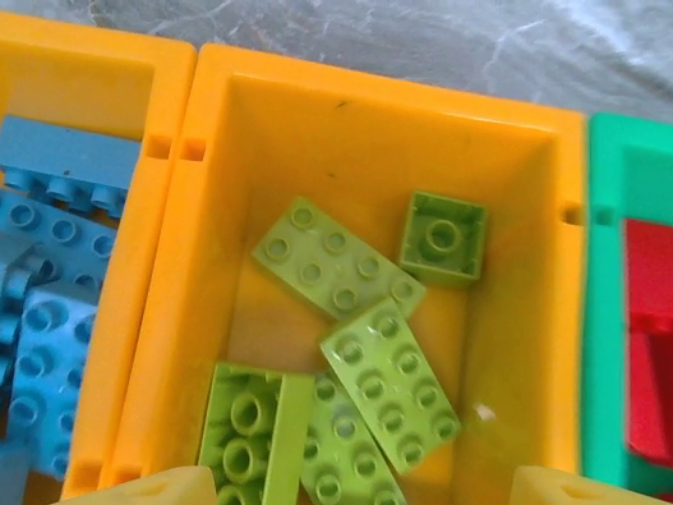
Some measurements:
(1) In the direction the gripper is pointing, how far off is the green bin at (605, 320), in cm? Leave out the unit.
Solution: 5.9
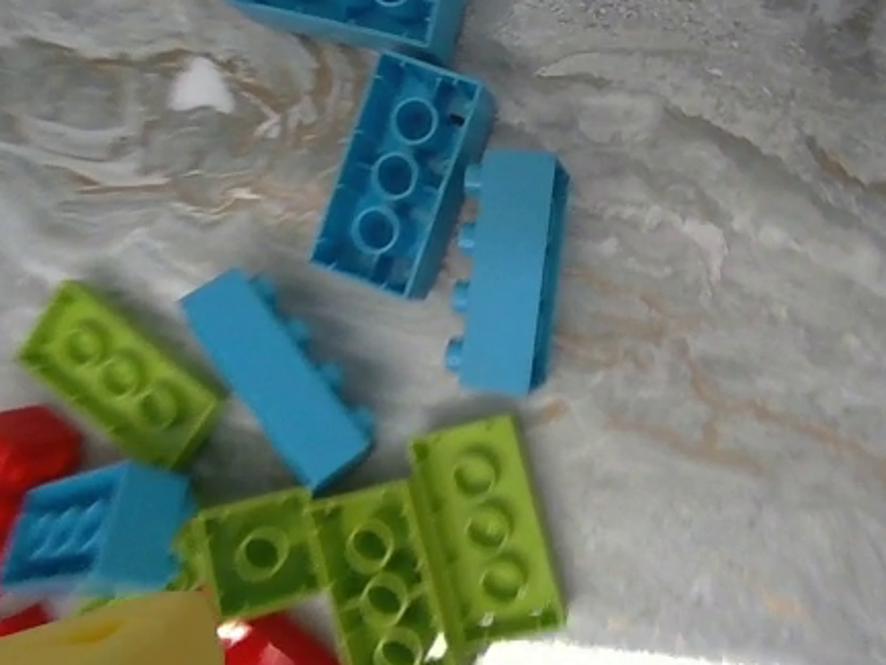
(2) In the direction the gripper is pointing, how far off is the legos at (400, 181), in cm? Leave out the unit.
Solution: 15.6
